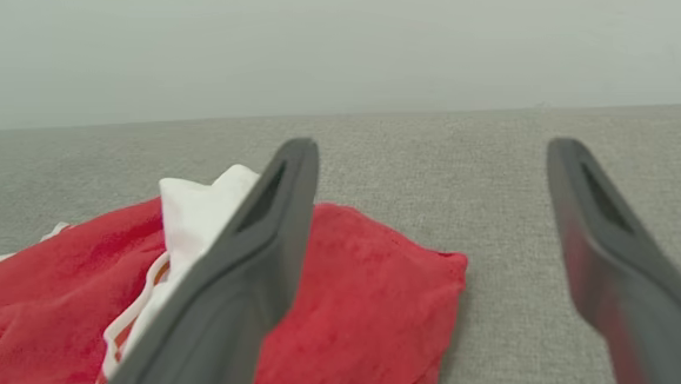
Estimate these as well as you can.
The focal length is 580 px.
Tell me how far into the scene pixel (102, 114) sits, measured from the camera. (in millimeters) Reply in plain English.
The camera sees pixel (102, 114) at a depth of 829 mm.

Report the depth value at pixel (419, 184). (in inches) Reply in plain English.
Measured from the camera, pixel (419, 184) is 14.7 in away.

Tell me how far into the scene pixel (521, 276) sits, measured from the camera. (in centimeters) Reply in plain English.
In this image, the depth of pixel (521, 276) is roughly 28.6 cm.

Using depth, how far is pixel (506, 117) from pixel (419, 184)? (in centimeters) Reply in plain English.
From pixel (506, 117) to pixel (419, 184) it is 13.0 cm.

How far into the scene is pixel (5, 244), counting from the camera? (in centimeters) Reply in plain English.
The range from the camera to pixel (5, 244) is 40.0 cm.

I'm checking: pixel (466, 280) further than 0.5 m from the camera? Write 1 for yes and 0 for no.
0

